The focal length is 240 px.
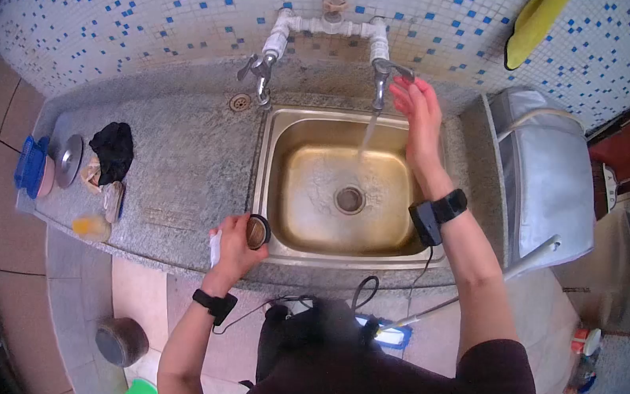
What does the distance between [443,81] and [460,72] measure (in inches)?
2.48

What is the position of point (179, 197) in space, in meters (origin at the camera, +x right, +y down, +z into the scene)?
(-0.410, 0.007, 0.654)

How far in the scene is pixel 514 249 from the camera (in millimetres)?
481

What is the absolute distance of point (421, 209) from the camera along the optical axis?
31.7 cm

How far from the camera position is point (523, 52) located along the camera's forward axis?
318 millimetres

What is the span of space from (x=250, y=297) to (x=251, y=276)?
92.4 cm

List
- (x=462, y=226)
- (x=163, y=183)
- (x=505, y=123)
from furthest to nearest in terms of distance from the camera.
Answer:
(x=163, y=183)
(x=505, y=123)
(x=462, y=226)

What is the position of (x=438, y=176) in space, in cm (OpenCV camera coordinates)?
(17.7, -2.8, 31.9)

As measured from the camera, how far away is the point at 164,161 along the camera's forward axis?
2.235 ft

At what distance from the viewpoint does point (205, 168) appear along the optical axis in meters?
0.673

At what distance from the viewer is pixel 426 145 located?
1.026 feet

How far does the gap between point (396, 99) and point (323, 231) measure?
528mm

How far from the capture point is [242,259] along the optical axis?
0.418m

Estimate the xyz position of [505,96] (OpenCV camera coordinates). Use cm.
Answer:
(58.8, -30.3, 53.3)

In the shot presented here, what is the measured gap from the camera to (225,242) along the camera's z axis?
43.0cm

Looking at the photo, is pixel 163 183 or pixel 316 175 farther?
pixel 316 175

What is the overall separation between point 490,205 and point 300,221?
59.8 centimetres

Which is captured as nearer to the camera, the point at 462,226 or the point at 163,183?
the point at 462,226

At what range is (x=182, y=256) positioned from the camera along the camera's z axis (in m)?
0.617

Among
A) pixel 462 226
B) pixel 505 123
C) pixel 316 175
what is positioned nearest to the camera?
pixel 462 226

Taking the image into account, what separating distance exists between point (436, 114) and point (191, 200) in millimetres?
655

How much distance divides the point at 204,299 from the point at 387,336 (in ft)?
4.397
